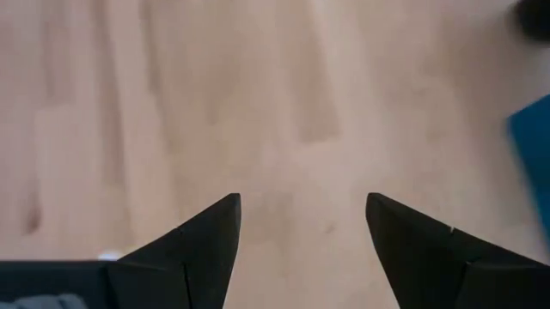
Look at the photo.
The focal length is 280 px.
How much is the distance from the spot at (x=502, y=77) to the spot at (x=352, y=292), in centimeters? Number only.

29.7

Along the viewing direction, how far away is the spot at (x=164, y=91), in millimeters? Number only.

311

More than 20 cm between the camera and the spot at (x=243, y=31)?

Yes

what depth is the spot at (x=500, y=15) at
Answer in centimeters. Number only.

33.3

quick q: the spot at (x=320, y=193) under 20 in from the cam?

Yes

